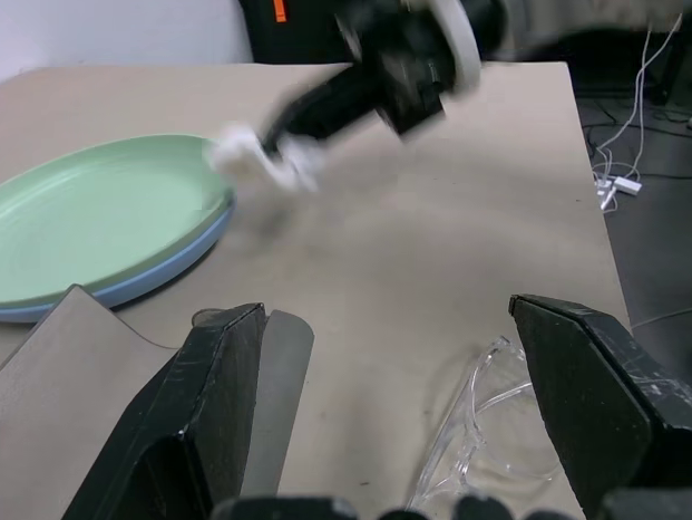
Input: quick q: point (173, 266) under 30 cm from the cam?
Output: Yep.
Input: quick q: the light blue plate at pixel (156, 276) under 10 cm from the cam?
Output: Nope.
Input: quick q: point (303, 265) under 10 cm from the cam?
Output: Nope.
